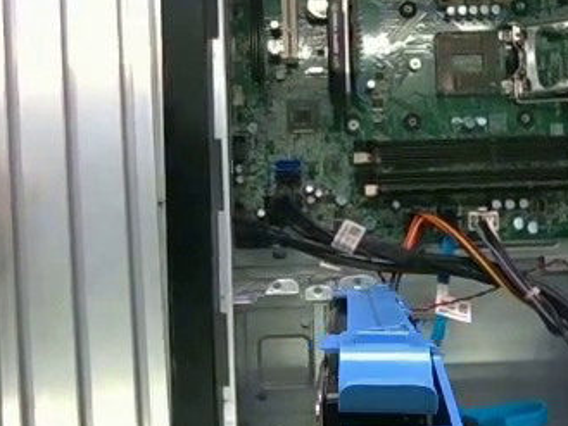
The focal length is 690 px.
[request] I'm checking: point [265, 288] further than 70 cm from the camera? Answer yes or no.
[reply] no
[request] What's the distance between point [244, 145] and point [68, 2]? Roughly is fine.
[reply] 17 cm
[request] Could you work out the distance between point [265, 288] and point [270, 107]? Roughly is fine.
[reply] 17 cm
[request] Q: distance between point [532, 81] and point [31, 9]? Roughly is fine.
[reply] 34 cm
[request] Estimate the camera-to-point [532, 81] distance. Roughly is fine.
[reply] 43 cm
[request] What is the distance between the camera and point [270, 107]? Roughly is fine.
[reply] 45 cm
